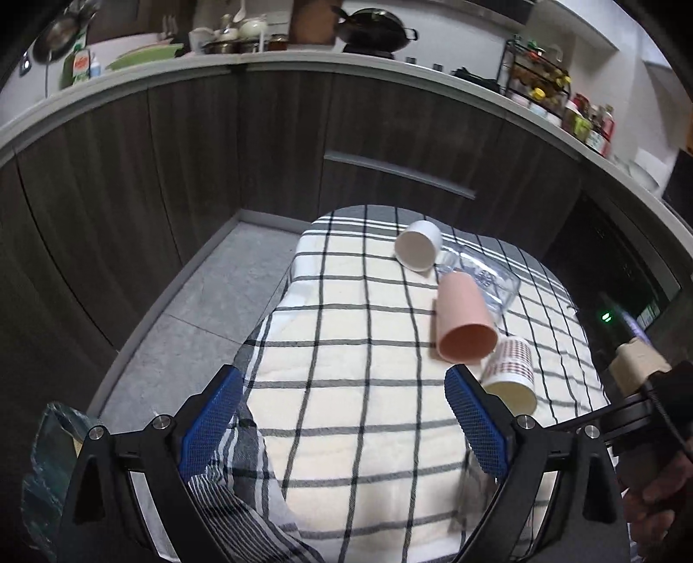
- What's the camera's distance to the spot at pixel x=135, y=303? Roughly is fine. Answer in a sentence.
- The spot at pixel x=135, y=303 has a depth from the camera of 0.66 metres.
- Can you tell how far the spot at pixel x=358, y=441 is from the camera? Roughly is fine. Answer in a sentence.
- Measured from the camera, the spot at pixel x=358, y=441 is 0.23 metres away.
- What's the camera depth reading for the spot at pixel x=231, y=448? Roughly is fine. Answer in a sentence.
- The distance from the camera to the spot at pixel x=231, y=448 is 0.18 metres.
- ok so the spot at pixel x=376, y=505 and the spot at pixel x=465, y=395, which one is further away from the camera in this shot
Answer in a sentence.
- Of the spot at pixel x=376, y=505 and the spot at pixel x=465, y=395, the more distant from the viewpoint is the spot at pixel x=376, y=505.
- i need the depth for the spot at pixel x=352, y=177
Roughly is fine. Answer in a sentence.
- The spot at pixel x=352, y=177 lies at roughly 0.97 metres from the camera.
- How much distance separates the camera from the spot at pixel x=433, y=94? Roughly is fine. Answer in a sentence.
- From the viewpoint of this photo, the spot at pixel x=433, y=94 is 0.66 metres away.
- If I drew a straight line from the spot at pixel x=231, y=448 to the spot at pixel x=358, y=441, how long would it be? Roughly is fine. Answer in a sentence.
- The real-world distance between the spot at pixel x=231, y=448 and the spot at pixel x=358, y=441 is approximately 0.12 metres.
